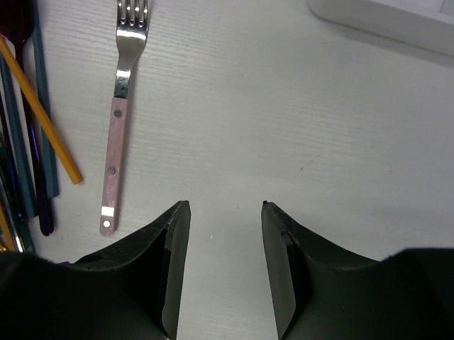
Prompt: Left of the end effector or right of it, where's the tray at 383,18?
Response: right

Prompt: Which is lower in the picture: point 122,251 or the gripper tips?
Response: Point 122,251.

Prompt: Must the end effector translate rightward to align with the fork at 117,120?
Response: Nope.

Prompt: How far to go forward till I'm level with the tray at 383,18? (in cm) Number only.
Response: 12.4

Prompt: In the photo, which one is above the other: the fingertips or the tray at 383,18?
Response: The tray at 383,18.

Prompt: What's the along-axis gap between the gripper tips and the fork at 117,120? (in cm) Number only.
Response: 9.0

